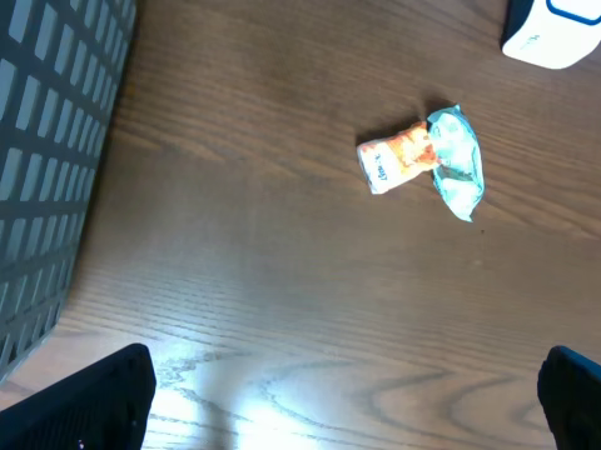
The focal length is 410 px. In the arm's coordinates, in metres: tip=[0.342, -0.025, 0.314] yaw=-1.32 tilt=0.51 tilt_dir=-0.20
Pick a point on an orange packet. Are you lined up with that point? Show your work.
Orange packet: pixel (397, 156)
Where the gripper would land: (264, 258)
Error right in the picture ~ 0.124 m
Error up in the picture ~ 0.101 m
Picture right, in the arm's axes = (cos(yaw), sin(yaw)) = (cos(-1.32), sin(-1.32)) = (0.248, -0.969)
Picture up, in the arm's axes = (-sin(yaw), cos(yaw)) = (0.969, 0.248)
Move = error right * picture right + error up * picture up = 0.124 * (0.248, -0.969) + 0.101 * (0.969, 0.248) = (0.129, -0.095) m
Goal = tip + move = (0.342, -0.025) + (0.129, -0.095) = (0.471, -0.120) m
Distance to move = sqrt(0.129**2 + (-0.095)**2) = 0.160 m
Lined up (within 0.02 m)? 0.160 >= 0.02, so no
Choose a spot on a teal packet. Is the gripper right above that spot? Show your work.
Teal packet: pixel (458, 173)
Where the gripper would land: (264, 258)
Error right in the picture ~ 0.190 m
Error up in the picture ~ 0.089 m
Picture right, in the arm's axes = (cos(yaw), sin(yaw)) = (cos(-1.32), sin(-1.32)) = (0.248, -0.969)
Picture up, in the arm's axes = (-sin(yaw), cos(yaw)) = (0.969, 0.248)
Move = error right * picture right + error up * picture up = 0.190 * (0.248, -0.969) + 0.089 * (0.969, 0.248) = (0.133, -0.162) m
Goal = tip + move = (0.342, -0.025) + (0.133, -0.162) = (0.475, -0.187) m
Distance to move = sqrt(0.133**2 + (-0.162)**2) = 0.210 m
Lined up (within 0.02 m)? 0.210 >= 0.02, so no
